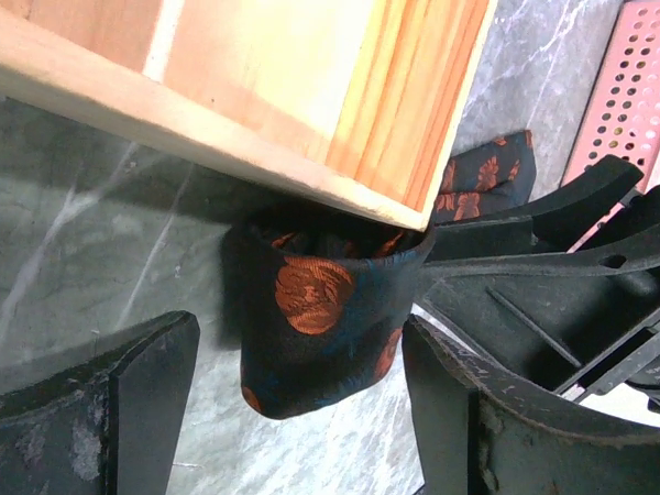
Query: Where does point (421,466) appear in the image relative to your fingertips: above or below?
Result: below
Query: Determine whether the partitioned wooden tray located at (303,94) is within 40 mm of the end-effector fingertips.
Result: no
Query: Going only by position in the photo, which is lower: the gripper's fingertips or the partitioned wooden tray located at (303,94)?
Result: the gripper's fingertips
